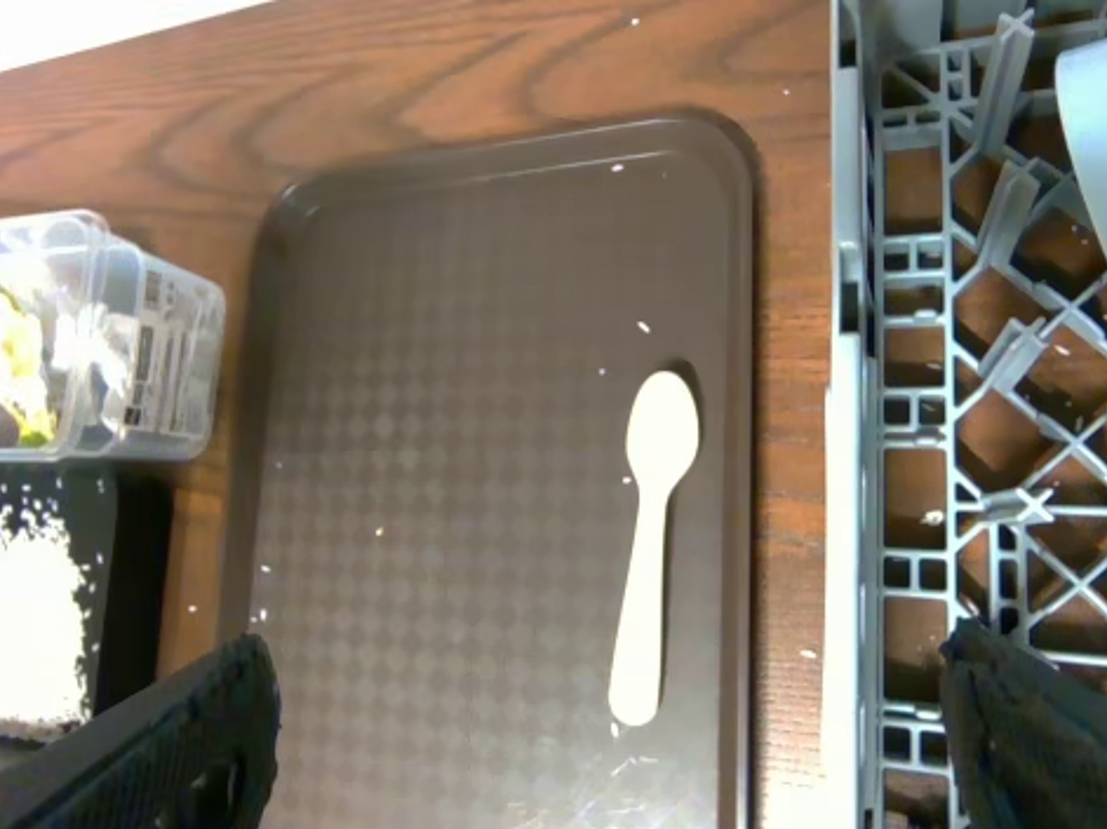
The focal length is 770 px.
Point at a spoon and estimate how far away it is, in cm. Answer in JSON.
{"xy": [661, 421], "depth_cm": 35.8}
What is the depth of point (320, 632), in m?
0.42
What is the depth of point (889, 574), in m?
0.31
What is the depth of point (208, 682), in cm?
7.8
